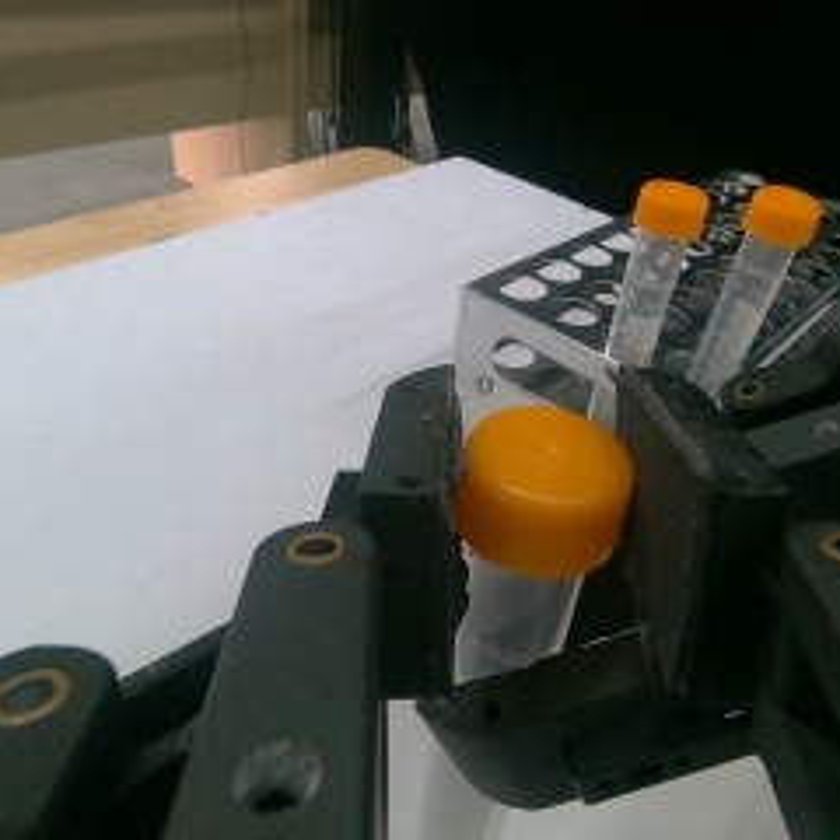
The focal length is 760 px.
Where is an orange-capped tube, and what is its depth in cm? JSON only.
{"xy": [544, 491], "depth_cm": 9.4}
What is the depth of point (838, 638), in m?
0.060
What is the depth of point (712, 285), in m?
0.312
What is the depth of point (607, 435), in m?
0.109
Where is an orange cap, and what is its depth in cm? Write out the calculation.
Position in the image: (785, 211)
Opposite edges: (750, 202), (818, 230)
Size in pixels = √((818 - 750)² + (230 - 202)²) = 74 px
Physical size ≈ 2.2 cm
Distance from the camera = focal length × physical size / size in pixels = 760 × 2.2 / 74 = 22.6 cm
